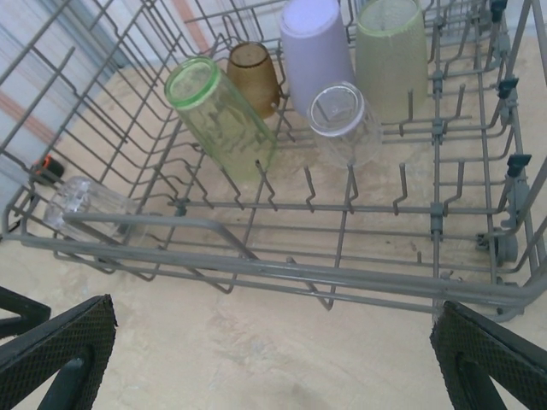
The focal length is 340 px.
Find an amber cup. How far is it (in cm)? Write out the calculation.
Pixel: (251, 72)
Opposite edges: (235, 48), (279, 102)
Size in pixels = √((279 - 235)² + (102 - 48)²) = 70 px
True size ≈ 8.9 cm
Distance from the camera = focal length × true size / size in pixels = 340 × 8.9 / 70 = 43.2 cm
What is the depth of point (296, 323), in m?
0.348
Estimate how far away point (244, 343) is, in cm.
35.6
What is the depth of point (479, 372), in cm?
8.3
